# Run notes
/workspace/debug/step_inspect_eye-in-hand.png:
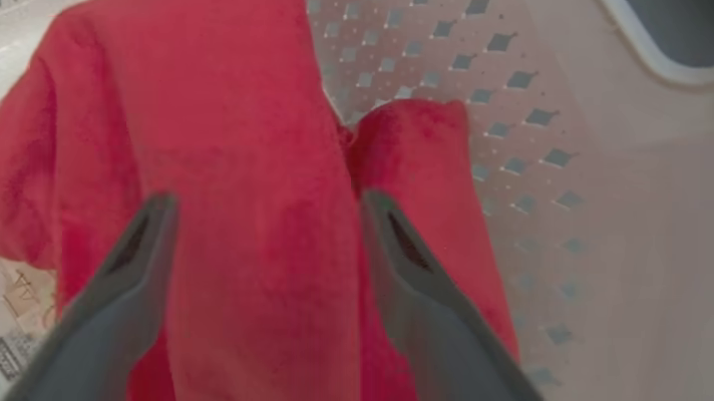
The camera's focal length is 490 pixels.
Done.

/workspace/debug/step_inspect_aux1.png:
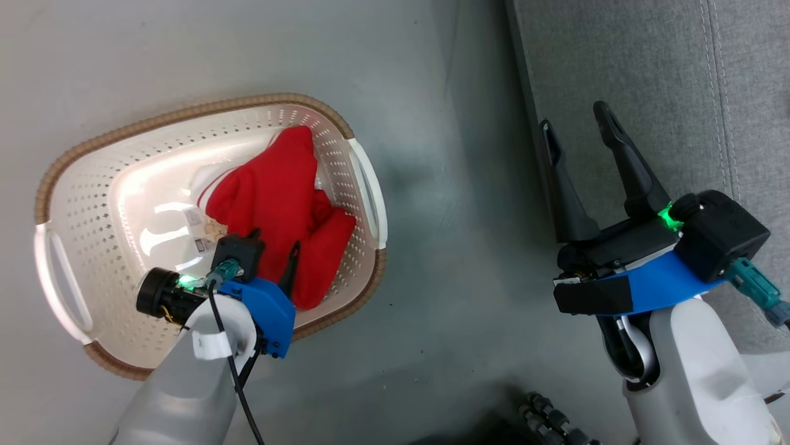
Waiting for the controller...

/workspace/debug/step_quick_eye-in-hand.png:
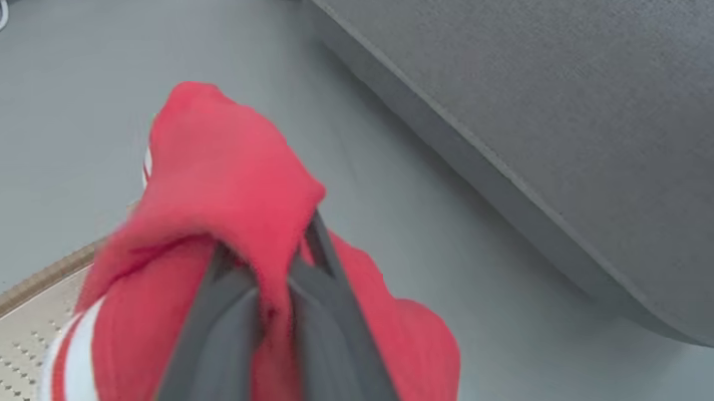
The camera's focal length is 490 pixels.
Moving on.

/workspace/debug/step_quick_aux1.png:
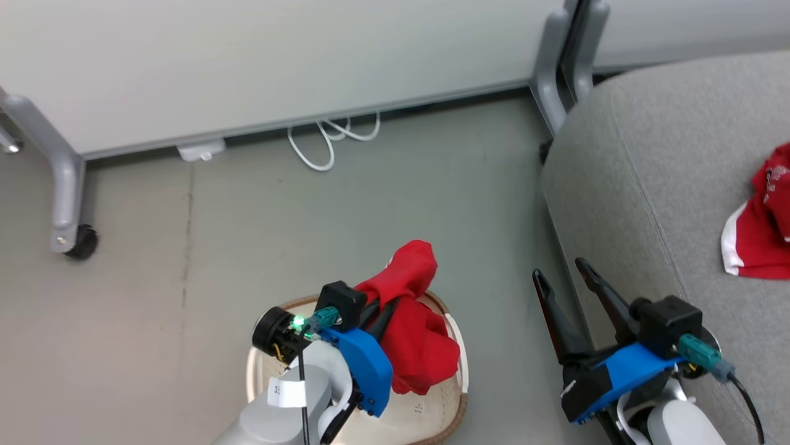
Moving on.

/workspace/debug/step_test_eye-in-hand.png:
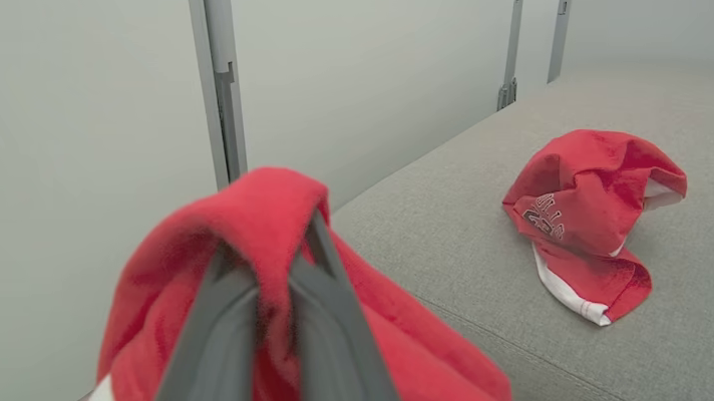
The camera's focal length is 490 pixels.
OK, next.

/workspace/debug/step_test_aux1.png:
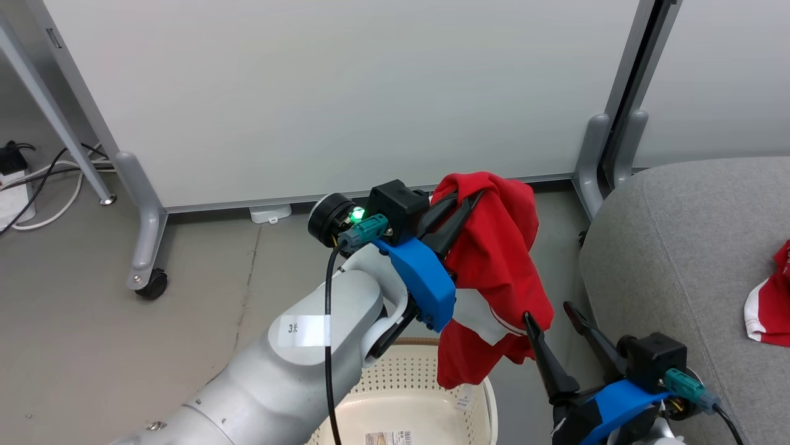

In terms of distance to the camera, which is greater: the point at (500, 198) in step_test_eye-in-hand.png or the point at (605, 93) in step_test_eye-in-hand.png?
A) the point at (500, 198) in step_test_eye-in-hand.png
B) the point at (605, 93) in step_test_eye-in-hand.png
B
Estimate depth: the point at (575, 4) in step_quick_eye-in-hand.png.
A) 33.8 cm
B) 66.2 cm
A
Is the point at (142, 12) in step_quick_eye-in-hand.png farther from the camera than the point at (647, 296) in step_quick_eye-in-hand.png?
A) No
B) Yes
B
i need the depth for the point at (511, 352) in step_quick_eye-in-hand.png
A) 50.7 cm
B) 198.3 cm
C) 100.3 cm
A
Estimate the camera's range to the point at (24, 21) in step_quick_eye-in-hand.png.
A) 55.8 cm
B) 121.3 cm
A
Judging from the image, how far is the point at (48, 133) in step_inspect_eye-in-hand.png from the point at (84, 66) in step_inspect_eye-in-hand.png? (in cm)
2.4 cm.
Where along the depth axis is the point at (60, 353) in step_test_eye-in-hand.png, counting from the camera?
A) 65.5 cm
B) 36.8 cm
A
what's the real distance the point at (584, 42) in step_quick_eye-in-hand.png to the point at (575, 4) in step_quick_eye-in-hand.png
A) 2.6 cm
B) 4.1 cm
A
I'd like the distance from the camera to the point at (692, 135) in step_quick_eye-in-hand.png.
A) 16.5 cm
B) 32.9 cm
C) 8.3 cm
B
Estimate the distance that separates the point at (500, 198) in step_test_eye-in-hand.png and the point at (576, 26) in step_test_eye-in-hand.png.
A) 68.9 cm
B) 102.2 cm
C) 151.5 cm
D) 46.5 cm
B
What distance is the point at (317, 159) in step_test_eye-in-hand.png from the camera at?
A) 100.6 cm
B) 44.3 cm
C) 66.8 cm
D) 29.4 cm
A
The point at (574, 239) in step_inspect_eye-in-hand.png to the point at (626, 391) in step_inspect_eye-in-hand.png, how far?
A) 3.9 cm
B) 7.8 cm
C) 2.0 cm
A
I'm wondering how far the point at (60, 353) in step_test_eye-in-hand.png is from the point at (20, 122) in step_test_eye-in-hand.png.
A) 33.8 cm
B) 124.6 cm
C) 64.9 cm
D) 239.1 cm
A
